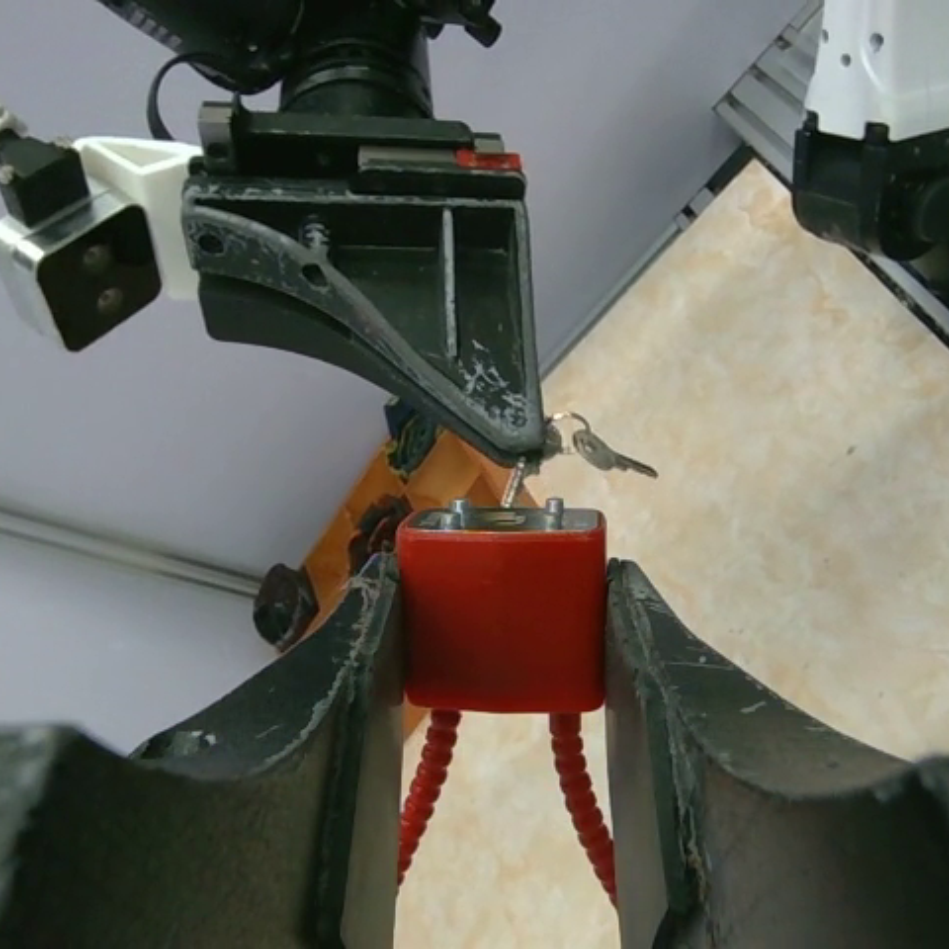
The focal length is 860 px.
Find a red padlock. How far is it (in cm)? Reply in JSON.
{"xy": [499, 564], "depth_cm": 13.1}
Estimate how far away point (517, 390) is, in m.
0.236
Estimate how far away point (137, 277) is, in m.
0.278
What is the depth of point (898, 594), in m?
0.511
